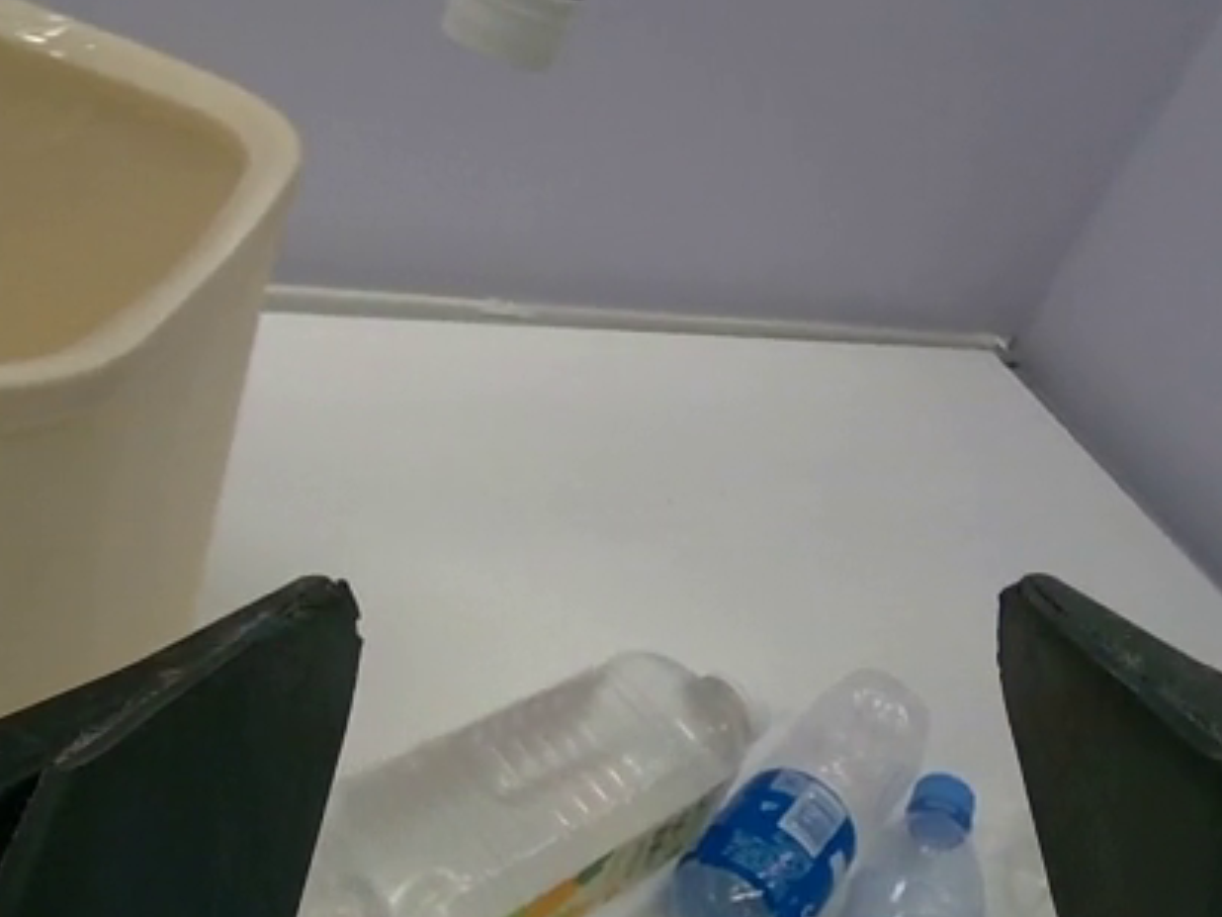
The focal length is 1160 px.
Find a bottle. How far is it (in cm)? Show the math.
Pixel: (769, 859)
Edge pixels: (724, 807), (832, 891)
Span in the image = sqrt((832 - 724)^2 + (891 - 807)^2) = 137 px
True span: about 5.8 cm
Distance = focal length * true span / span in the image = 1160 * 5.8 / 137 = 49.1 cm
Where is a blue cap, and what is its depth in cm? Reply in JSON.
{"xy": [941, 793], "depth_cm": 57.8}
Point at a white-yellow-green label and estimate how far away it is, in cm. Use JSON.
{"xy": [639, 859], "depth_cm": 48.3}
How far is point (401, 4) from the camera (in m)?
0.695
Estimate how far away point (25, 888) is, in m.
0.079
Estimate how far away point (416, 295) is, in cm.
83.5
